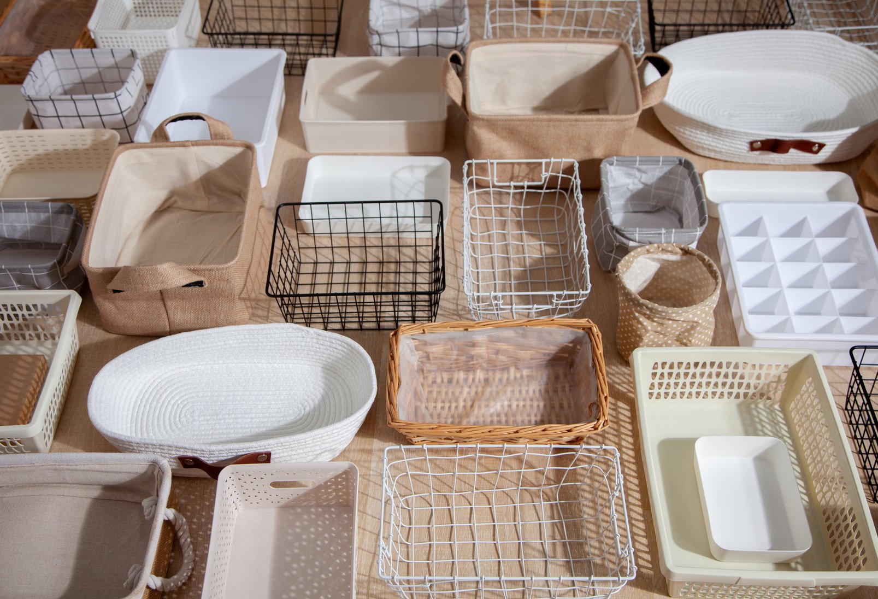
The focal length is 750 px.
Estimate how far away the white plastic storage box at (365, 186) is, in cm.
195.6
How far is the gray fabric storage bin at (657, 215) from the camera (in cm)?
179.4
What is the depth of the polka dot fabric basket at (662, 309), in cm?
156.2
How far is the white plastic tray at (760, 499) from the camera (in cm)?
137.6
